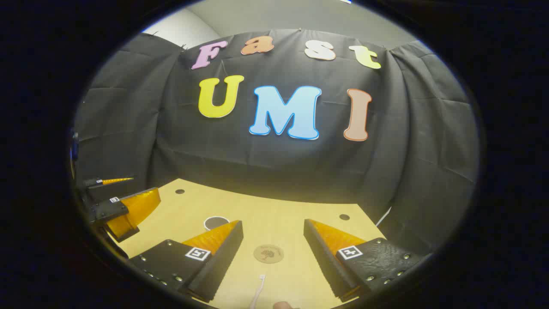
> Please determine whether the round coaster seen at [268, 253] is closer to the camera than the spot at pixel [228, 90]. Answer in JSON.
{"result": true}
